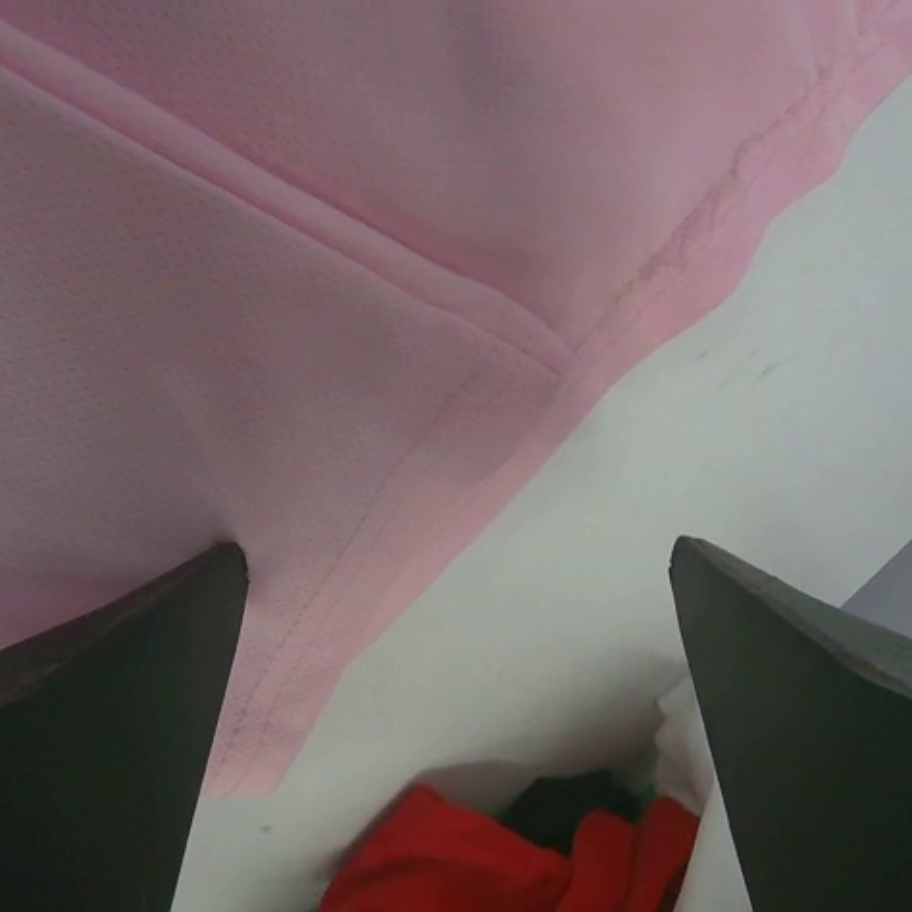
side shift to align with the pink t-shirt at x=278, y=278 (metres): 0.03 left
range to the pink t-shirt (metres): 0.12
